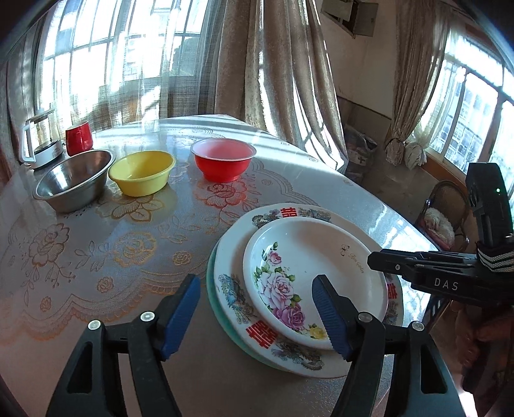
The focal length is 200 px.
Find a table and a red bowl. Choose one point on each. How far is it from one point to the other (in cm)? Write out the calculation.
Table: pixel (96, 256), depth ~ 17.6 cm
Red bowl: pixel (223, 163), depth ~ 29.1 cm
Difference in the image plane ~ 19.2 cm
Depth difference = 29.1 - 17.6 = 11.5 cm
Distance = sqrt(difference in the image plane**2 + depth difference**2) = sqrt(19.2**2 + 11.5**2) = 22.4 cm
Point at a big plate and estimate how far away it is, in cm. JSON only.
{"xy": [231, 256], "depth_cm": 17.2}
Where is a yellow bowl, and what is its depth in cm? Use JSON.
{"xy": [141, 172], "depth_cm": 31.0}
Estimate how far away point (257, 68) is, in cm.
73.1
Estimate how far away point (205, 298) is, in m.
0.175
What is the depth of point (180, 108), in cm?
89.8
